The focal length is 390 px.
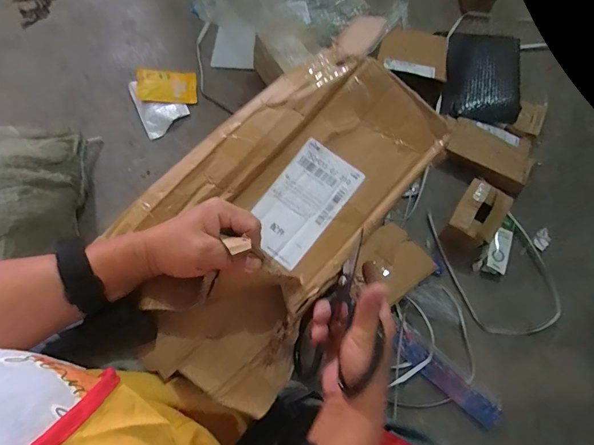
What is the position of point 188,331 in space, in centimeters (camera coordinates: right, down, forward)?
(-10.9, 11.0, 39.0)

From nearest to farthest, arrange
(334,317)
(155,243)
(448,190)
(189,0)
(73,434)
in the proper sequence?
1. (73,434)
2. (155,243)
3. (334,317)
4. (448,190)
5. (189,0)

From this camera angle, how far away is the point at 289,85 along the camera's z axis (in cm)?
43.7

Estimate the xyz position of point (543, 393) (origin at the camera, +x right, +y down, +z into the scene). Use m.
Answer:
(0.521, 0.363, 0.816)

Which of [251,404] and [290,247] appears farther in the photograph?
[290,247]

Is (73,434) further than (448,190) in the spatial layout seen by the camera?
No

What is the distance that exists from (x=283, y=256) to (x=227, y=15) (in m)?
1.04

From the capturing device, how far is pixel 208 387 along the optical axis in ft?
1.13

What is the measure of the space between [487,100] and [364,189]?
0.79m

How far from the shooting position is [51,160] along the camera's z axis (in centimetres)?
82.6

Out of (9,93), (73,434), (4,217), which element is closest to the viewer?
(73,434)

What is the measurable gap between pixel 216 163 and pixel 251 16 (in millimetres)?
957

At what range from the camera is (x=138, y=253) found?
33.5 centimetres

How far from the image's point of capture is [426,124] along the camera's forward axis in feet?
1.38

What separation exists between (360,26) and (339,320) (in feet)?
1.08

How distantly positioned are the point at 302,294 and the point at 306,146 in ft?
0.52

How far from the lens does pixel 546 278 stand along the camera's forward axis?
0.87 m

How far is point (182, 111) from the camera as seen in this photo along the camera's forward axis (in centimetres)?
104.1

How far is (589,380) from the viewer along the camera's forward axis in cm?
81.4

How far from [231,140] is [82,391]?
281 mm

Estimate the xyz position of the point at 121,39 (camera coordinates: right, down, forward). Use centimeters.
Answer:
(-51.1, -53.4, 112.6)

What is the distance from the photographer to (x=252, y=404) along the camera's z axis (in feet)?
1.12
